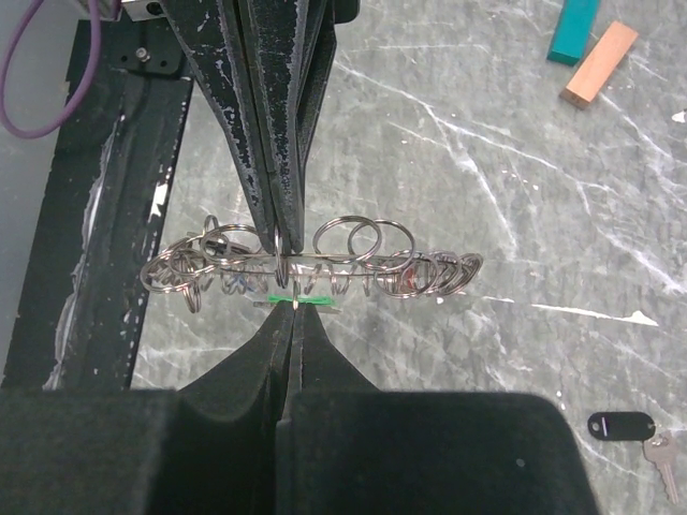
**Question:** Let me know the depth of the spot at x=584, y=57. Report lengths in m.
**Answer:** 0.422

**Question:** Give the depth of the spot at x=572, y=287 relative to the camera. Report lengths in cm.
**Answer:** 40.2

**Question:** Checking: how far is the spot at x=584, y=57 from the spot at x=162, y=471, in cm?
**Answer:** 49.0

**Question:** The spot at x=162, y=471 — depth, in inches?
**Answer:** 1.2

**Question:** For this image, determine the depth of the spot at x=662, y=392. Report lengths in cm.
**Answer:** 39.1

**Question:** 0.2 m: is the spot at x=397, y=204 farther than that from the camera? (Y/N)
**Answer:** Y

